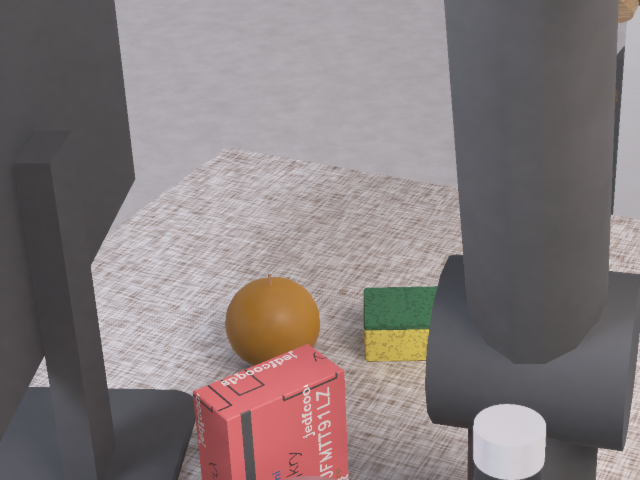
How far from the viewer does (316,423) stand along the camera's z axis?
0.816 m

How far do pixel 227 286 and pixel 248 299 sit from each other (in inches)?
6.59

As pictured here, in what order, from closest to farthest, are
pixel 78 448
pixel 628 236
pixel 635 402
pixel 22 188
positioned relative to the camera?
pixel 22 188 → pixel 78 448 → pixel 635 402 → pixel 628 236

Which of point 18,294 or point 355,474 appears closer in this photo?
point 18,294

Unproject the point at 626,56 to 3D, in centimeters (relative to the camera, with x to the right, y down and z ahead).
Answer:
(45.9, -27.5, 195.4)

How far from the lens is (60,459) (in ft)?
3.340

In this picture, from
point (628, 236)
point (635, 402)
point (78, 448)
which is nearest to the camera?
point (78, 448)

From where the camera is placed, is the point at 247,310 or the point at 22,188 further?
the point at 247,310

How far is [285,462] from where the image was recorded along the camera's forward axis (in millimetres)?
812

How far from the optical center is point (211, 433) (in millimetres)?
795

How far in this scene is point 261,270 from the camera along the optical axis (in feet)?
4.250

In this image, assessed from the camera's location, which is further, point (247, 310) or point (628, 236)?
point (628, 236)

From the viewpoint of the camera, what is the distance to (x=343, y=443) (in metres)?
0.837

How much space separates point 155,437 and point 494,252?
433 millimetres

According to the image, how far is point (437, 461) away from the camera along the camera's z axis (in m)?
1.013

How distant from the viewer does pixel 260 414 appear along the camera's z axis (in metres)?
0.785

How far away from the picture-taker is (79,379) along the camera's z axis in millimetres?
935

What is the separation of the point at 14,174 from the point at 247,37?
3659 mm

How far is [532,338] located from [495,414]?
0.627 feet

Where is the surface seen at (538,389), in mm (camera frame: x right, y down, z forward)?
(127, 87, 756)

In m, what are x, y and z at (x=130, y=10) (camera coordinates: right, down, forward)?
(-0.696, -0.842, 4.791)

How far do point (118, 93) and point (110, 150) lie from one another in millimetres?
57

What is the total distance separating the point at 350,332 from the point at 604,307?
17.91 inches
